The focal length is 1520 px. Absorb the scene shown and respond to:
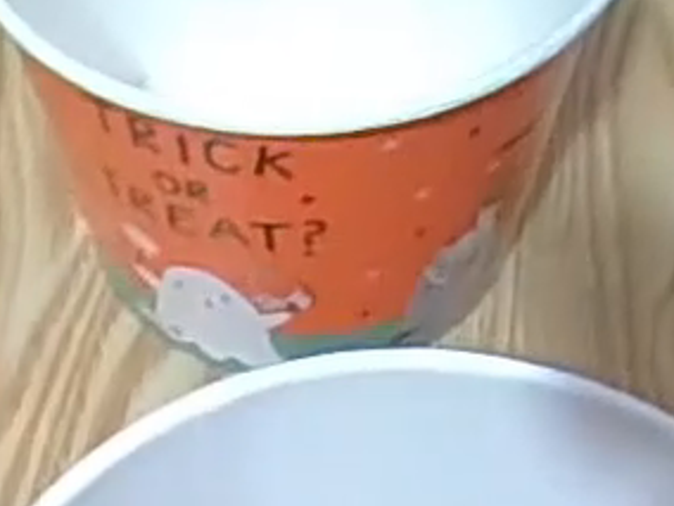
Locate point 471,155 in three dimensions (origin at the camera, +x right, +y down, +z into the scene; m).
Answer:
(0.031, -0.023, 0.354)

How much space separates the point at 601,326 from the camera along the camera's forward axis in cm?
44.8

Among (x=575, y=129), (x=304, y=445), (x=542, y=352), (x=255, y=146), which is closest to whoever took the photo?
(x=304, y=445)

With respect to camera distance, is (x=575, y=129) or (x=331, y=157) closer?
(x=331, y=157)

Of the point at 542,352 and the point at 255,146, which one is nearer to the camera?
the point at 255,146

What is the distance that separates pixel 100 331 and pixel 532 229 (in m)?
0.134

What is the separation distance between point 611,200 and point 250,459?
21.5cm

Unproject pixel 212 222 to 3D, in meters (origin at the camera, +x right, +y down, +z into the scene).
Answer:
(-0.030, -0.007, 0.364)

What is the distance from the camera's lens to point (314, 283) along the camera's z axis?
386 mm

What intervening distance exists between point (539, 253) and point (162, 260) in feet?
0.419

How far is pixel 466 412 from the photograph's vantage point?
290 millimetres

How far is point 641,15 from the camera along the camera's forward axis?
51.7cm

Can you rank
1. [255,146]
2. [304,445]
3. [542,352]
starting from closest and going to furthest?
[304,445] → [255,146] → [542,352]

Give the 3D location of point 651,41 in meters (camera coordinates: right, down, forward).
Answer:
(0.104, -0.070, 0.510)

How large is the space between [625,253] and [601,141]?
0.141 feet

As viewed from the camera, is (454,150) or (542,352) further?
(542,352)

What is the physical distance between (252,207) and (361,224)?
27mm

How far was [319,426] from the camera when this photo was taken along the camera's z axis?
11.43 inches

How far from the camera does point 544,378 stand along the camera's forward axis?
28.3 centimetres

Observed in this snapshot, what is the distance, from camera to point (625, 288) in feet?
1.493

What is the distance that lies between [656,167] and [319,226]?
15.9 cm

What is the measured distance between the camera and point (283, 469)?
295mm

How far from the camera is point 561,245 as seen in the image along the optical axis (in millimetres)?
464
